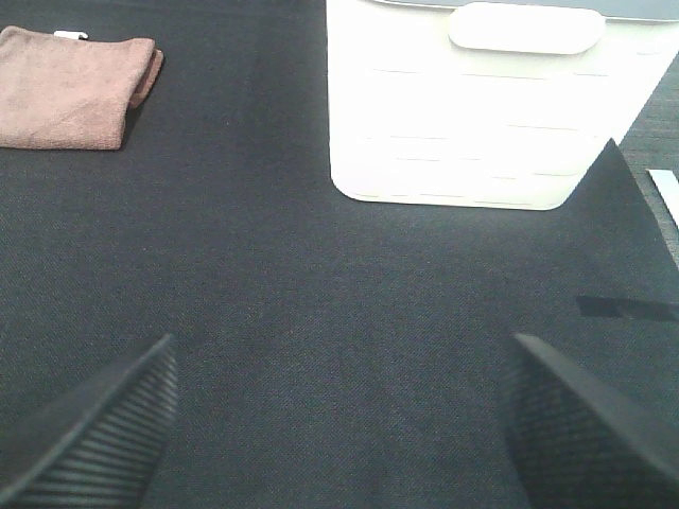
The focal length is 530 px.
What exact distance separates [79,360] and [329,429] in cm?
17.5

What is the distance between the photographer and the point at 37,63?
0.55 metres

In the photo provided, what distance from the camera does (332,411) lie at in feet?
1.14

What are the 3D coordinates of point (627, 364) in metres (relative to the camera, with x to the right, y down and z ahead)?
(0.204, 0.091, 0.380)

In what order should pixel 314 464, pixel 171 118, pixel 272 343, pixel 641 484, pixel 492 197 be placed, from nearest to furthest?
pixel 641 484
pixel 314 464
pixel 272 343
pixel 492 197
pixel 171 118

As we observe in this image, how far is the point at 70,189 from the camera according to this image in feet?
1.50

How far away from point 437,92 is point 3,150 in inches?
15.33

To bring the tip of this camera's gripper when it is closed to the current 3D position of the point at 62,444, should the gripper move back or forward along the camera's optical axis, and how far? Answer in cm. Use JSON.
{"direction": "back", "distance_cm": 4.7}

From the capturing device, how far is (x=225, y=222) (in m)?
0.44

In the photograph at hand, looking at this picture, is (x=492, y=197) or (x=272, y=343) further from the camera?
(x=492, y=197)

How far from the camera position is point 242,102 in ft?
1.77

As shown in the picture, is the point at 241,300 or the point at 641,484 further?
the point at 241,300

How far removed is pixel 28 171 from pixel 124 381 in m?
0.45

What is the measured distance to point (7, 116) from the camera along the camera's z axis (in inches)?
19.48

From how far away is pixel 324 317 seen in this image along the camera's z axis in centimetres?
39.1

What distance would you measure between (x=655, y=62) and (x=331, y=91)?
0.21 meters

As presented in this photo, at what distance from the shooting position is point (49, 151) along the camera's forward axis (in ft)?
1.59

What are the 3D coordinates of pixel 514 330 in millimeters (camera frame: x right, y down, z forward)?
(128, 69, 392)

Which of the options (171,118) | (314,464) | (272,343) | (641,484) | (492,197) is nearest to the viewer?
(641,484)

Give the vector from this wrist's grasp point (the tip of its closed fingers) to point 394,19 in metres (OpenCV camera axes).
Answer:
(0.032, -0.159, 0.193)

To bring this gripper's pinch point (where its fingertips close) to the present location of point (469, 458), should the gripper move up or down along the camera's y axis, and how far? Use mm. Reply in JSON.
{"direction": "down", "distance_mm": 107}

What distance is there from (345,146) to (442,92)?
89 millimetres

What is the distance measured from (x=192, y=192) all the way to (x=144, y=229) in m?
0.05

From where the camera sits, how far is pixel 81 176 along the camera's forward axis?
468 millimetres

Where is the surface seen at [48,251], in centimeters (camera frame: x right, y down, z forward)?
(-22.7, 1.2, 41.7)

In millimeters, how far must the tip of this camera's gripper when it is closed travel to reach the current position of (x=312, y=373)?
251

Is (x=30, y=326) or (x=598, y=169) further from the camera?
(x=598, y=169)
